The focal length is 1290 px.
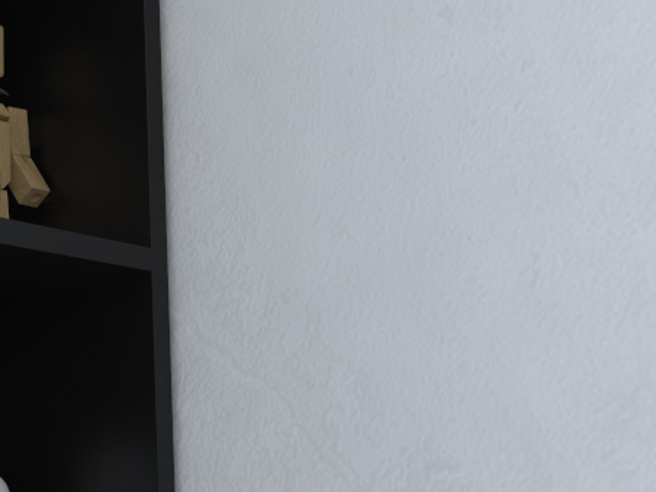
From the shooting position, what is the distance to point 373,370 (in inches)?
36.4

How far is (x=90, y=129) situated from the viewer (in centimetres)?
110

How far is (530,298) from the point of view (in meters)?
0.86

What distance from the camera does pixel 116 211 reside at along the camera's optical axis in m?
1.07

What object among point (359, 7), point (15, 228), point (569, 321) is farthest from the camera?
point (359, 7)

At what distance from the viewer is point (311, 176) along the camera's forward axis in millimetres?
983

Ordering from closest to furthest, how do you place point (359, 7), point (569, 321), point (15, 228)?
point (569, 321) < point (15, 228) < point (359, 7)

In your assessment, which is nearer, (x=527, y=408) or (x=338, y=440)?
(x=527, y=408)

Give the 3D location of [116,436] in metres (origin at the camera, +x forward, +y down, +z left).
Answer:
(1.03, 0.15, 0.17)

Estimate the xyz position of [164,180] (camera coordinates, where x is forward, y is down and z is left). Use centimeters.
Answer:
(106, -5, 14)

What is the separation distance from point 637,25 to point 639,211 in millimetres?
122

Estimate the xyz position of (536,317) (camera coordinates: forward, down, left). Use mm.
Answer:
(858, 47, -137)

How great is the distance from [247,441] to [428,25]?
0.34 metres

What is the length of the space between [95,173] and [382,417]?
345 mm

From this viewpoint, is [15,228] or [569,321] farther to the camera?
[15,228]

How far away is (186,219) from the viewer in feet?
3.46

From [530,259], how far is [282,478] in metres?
0.25

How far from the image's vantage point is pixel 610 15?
858 mm

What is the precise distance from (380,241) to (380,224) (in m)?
0.01

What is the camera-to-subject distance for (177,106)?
1.08 meters

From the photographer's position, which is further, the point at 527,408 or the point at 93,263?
the point at 93,263

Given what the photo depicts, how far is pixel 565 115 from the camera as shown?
867 mm

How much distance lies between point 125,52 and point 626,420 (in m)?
0.53
